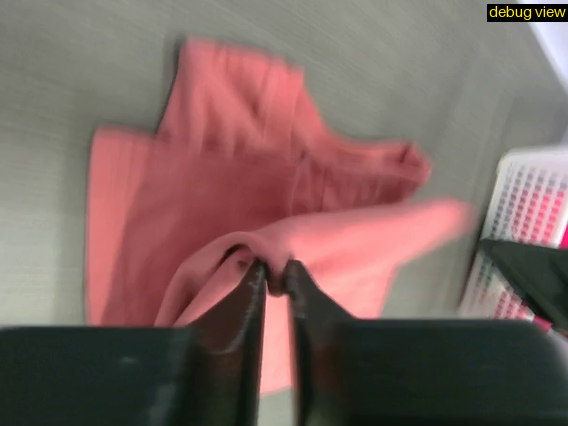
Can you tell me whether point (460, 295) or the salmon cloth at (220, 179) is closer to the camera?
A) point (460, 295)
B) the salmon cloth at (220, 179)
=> B
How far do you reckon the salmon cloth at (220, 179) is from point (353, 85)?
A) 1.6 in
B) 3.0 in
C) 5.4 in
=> C
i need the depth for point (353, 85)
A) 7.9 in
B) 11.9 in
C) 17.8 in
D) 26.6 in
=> B
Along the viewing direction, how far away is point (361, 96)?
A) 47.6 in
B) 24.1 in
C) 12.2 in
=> C
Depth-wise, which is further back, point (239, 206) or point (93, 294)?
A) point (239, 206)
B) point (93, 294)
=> A
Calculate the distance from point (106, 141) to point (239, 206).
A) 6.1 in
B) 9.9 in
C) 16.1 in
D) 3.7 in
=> D
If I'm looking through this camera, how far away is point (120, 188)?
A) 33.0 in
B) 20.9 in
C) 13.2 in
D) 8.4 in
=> D
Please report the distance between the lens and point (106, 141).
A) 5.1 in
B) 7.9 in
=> B
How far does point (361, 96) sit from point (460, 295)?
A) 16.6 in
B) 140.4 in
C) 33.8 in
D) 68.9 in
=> A
